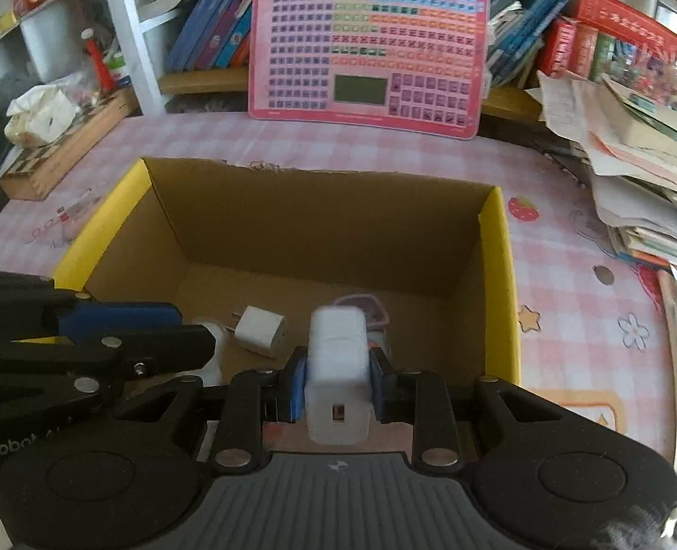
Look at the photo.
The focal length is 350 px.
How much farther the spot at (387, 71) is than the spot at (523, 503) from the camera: 13.9 inches.
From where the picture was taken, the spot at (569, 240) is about 12.3 inches away.
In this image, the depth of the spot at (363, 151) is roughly 15.8 inches.
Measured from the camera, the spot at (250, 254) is 10.7 inches away.
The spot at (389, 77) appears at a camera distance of 15.6 inches.
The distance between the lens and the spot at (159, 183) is 8.8 inches.
